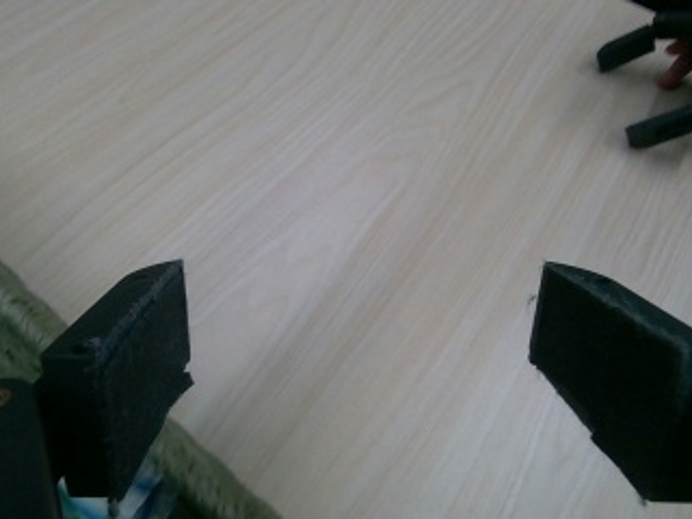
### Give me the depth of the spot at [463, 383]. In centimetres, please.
~26.0 cm.

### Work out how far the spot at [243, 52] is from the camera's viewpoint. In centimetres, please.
~36.0 cm.

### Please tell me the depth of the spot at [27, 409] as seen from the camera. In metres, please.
~0.058 m.

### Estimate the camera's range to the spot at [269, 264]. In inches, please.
~10.8 in.

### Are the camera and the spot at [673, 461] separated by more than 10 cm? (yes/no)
No.

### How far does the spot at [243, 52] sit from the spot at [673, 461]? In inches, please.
~14.5 in.

